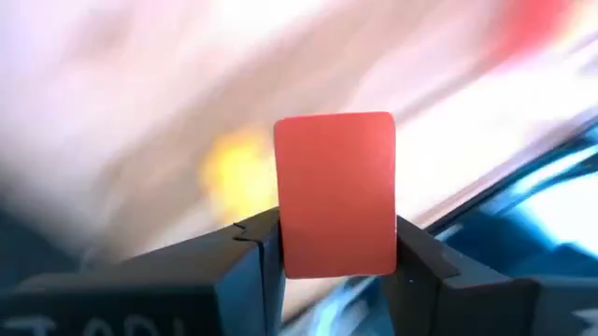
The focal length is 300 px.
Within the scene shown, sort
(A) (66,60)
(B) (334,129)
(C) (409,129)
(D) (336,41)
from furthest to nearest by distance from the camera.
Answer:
1. (C) (409,129)
2. (D) (336,41)
3. (A) (66,60)
4. (B) (334,129)

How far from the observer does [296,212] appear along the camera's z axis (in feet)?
0.253

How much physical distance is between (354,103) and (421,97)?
0.058 m

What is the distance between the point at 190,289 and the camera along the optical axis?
36 millimetres

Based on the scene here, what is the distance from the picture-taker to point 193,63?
6.47 inches

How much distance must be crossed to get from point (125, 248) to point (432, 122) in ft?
0.814

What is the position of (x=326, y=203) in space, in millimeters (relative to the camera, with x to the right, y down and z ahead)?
(6, 8, 77)

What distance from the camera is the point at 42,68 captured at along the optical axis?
0.468 ft

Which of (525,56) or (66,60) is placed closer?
(66,60)

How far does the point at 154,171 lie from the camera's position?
0.185 metres

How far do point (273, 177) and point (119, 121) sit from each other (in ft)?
0.331

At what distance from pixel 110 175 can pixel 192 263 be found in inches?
6.24

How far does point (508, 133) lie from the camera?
0.289 metres

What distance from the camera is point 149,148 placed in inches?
7.01

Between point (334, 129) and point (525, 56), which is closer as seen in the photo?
point (334, 129)

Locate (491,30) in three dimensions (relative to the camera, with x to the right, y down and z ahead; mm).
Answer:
(141, -105, 223)

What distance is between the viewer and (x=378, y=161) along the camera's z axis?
0.075 metres

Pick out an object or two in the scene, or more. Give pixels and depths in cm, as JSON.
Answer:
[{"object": "red block", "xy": [334, 190], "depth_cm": 7.6}]
